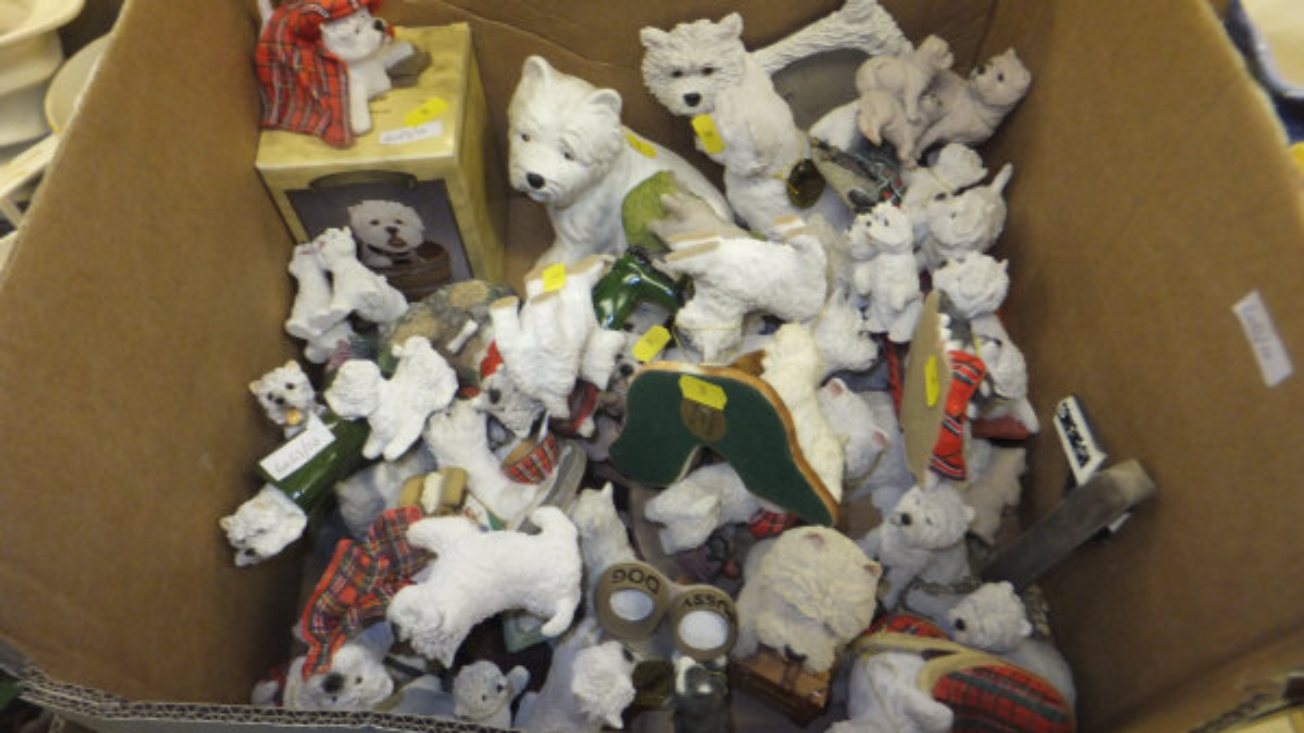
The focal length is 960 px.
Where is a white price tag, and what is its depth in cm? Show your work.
Location: (1263, 340)
Opposite edges: (1246, 296), (1281, 381)
Apparent size = √((1281 − 1246)² + (381 − 296)²) = 92 px
Real size ≈ 3.3 cm
Depth = focal length × real size ÷ apparent size = 960 × 3.3 ÷ 92 = 34.4 cm
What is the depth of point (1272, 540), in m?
0.34
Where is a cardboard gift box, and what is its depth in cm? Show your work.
Location: (405, 172)
Opposite edges: (296, 240), (487, 116)
Apparent size = √((487 − 296)² + (240 − 116)²) = 228 px
Real size ≈ 12.2 cm
Depth = focal length × real size ÷ apparent size = 960 × 12.2 ÷ 228 = 51.4 cm
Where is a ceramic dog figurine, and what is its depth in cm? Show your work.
Location: (583, 162)
Opposite edges: (518, 83), (724, 218)
Apparent size = √((724 − 518)² + (218 − 83)²) = 246 px
Real size ≈ 12.3 cm
Depth = focal length × real size ÷ apparent size = 960 × 12.3 ÷ 246 = 48.0 cm
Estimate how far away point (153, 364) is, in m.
0.40
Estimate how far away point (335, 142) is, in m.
0.49
